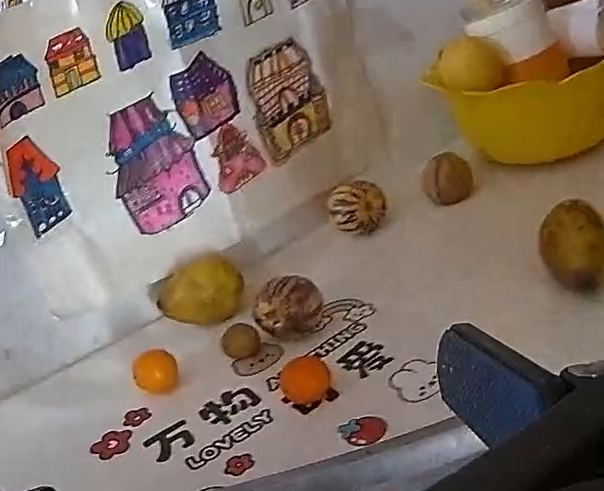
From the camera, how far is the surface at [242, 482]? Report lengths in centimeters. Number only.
40.4
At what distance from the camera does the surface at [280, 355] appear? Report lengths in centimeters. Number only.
51.3
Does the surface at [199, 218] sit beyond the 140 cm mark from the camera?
no
